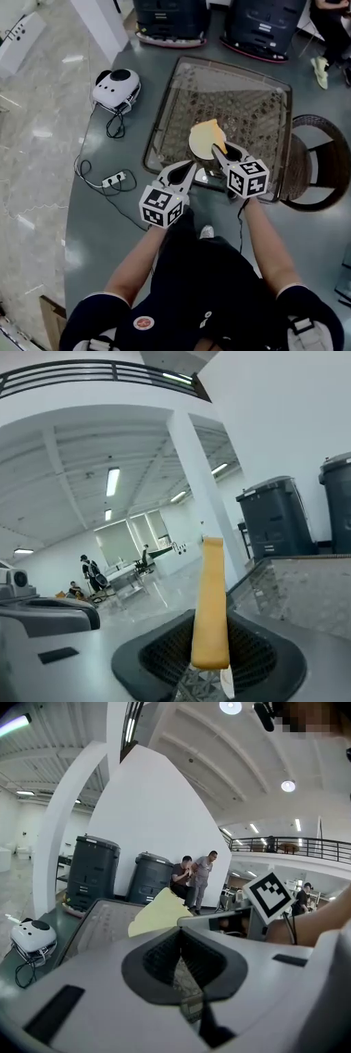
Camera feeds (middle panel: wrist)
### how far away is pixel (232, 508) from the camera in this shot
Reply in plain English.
Pixel (232, 508) sits 506.0cm from the camera.

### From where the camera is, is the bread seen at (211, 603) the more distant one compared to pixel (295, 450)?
no

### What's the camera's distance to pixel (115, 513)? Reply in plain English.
Looking through the camera, pixel (115, 513) is about 544.9cm away.

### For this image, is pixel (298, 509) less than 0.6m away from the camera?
no

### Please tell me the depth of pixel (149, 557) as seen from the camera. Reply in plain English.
Pixel (149, 557) is at a depth of 590.6cm.

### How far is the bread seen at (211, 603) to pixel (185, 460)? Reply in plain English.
In the real scene, the bread seen at (211, 603) and pixel (185, 460) are separated by 179.3cm, point to point.

